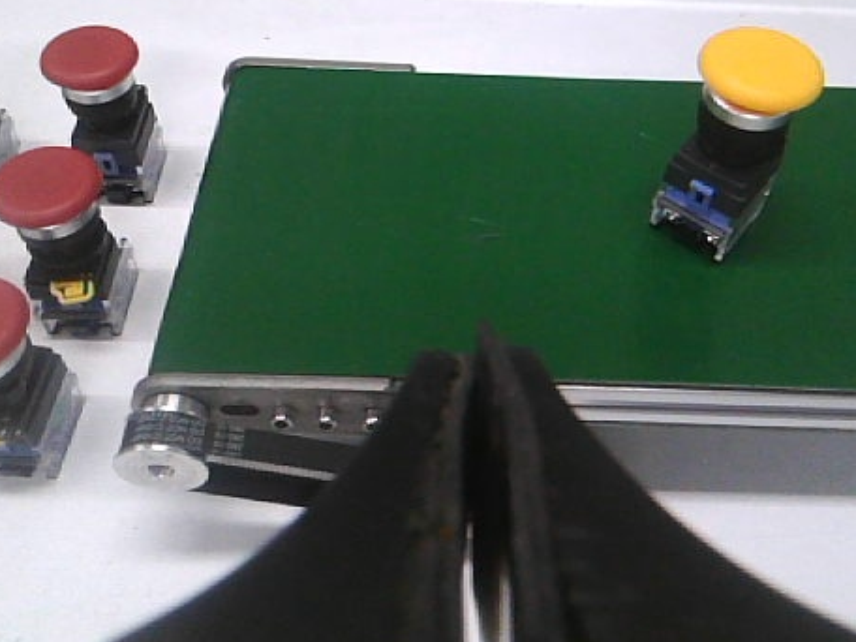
- Is the width of the yellow button at [763, 70] small enough for fingers that open to 0.06 meters? Write 1 for yes and 0 for no.
- 1
- answer left or right: which way must the yellow button at [763, 70] move to be horizontally centred in the image?
- Left
